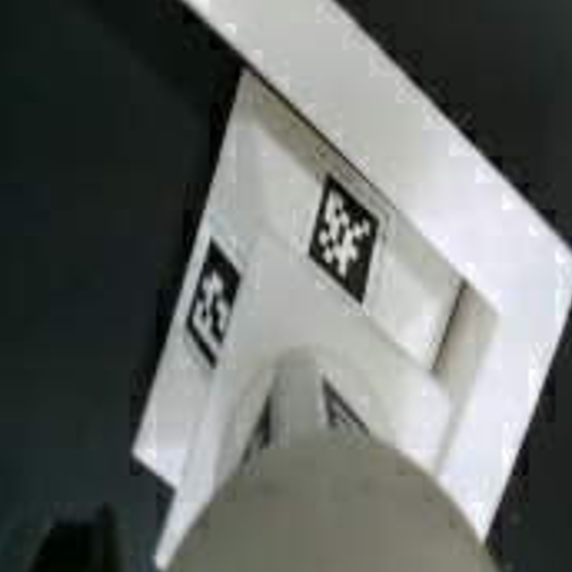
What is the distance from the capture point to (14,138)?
18.2 cm

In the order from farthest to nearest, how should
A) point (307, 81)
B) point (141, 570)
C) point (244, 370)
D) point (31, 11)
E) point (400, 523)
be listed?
point (141, 570)
point (31, 11)
point (307, 81)
point (244, 370)
point (400, 523)

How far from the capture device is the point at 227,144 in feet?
0.571

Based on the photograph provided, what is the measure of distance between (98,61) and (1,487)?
0.094 meters

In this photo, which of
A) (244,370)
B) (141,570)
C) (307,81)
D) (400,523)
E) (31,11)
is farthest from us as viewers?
(141,570)

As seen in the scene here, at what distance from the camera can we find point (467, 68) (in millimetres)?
180

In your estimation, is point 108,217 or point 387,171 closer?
point 387,171

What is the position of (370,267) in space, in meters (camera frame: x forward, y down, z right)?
(0.170, -0.003, 0.028)

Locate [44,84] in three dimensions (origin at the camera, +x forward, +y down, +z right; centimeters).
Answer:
(18.0, -3.7, -7.9)

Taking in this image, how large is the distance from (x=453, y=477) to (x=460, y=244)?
0.141 ft

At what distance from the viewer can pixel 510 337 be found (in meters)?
0.162

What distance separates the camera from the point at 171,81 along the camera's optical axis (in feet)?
0.590

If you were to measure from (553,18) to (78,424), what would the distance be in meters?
0.187

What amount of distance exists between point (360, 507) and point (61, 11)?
15.3 centimetres

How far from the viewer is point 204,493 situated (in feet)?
0.435

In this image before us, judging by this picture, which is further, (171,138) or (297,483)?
(171,138)

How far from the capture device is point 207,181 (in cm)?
18.4

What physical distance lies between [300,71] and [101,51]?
0.072 metres

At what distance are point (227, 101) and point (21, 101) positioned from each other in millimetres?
67

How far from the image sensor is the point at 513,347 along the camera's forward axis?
163 millimetres

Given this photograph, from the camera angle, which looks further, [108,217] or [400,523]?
[108,217]

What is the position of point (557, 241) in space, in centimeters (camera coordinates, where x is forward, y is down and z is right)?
(15.9, -0.8, 8.5)

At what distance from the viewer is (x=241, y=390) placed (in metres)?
0.130
